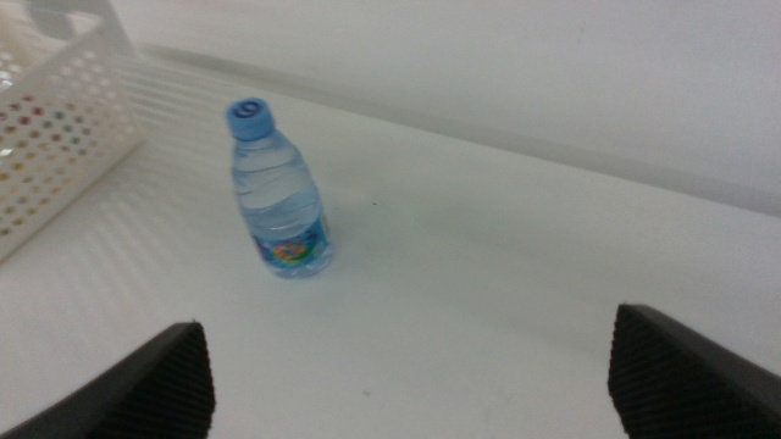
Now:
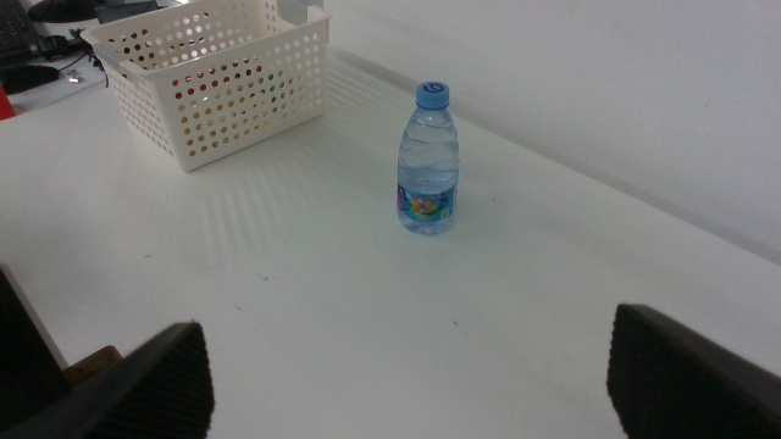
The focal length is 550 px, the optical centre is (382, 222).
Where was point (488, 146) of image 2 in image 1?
[350, 132]
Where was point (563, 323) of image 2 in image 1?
[488, 347]
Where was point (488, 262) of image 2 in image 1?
[386, 291]
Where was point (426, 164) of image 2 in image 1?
[275, 204]
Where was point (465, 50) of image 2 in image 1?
[291, 18]
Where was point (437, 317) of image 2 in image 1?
[343, 391]
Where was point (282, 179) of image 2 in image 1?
[108, 251]
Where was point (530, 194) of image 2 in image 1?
[411, 182]
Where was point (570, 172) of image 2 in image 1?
[448, 139]
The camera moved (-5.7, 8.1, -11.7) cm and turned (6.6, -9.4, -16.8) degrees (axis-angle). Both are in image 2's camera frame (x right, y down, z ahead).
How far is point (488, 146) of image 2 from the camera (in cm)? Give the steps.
Match in image 1: (350, 132)
Lens distortion: small
Without the rotation = (350, 132) rotated by (-6.6, 9.4, 16.8) degrees = (457, 203)
Disparity in y = 203 - 146 = 57 px
Pixels from centre = 203 - 222 = -19 px
Depth = (focal length * move down - pixels from centre * move ahead) / disparity = (550 * 8.1 - (-19) * (-11.7)) / 57 = (4455 - 222.3) / 57 = 4232.7 / 57 = 74.3 cm
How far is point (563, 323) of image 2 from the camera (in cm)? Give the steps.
Match in image 1: (488, 347)
Lens distortion: small
Without the rotation = (488, 347) rotated by (-6.6, 9.4, 16.8) degrees = (536, 463)
Disparity in y = 463 - 323 = 140 px
Pixels from centre = 463 - 222 = 241 px
Depth = (focal length * move down - pixels from centre * move ahead) / disparity = (550 * 8.1 - 241 * (-11.7)) / 140 = (4455 - (-2819.7)) / 140 = 7274.7 / 140 = 52.0 cm
